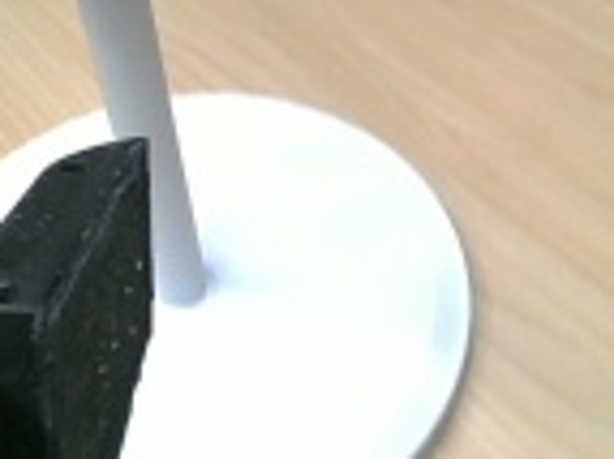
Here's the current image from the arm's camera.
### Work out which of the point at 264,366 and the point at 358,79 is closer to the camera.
the point at 264,366

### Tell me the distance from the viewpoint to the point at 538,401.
0.329 meters

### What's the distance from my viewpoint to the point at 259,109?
0.410 meters

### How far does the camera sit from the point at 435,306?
0.341 meters

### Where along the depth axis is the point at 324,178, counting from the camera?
0.384 meters

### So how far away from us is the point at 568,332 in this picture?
0.346 meters

